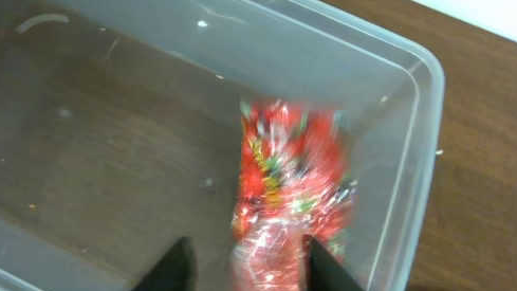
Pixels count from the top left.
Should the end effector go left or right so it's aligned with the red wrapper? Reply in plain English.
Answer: Looks like right.
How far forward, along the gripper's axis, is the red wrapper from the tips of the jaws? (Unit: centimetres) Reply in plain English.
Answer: Approx. 11.4 cm.
